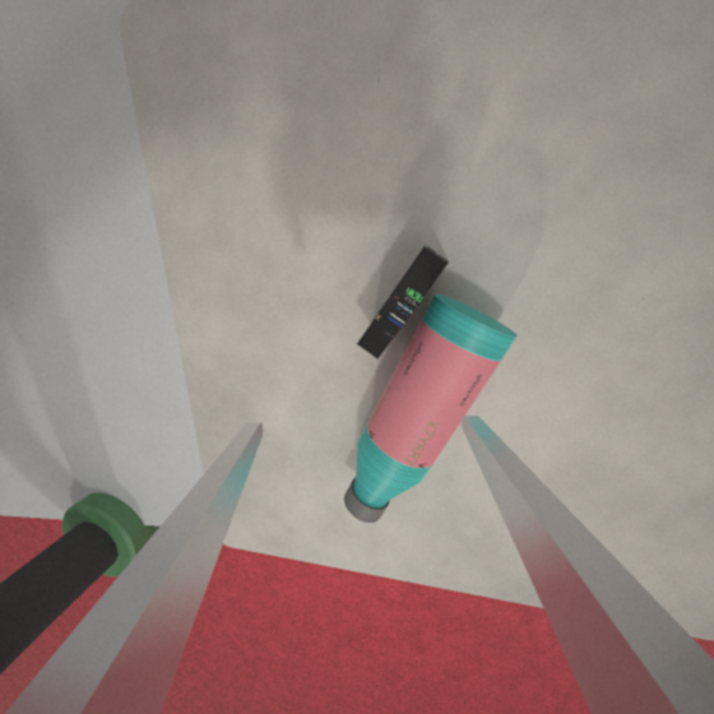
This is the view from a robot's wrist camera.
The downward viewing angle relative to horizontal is 68 degrees.
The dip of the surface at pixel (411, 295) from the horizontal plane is 0 degrees.
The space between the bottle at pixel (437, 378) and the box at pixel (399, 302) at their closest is 0.5 cm.
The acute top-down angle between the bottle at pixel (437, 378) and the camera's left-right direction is 66 degrees.
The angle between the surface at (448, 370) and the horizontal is 3 degrees.
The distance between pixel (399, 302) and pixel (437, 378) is 4.4 cm.
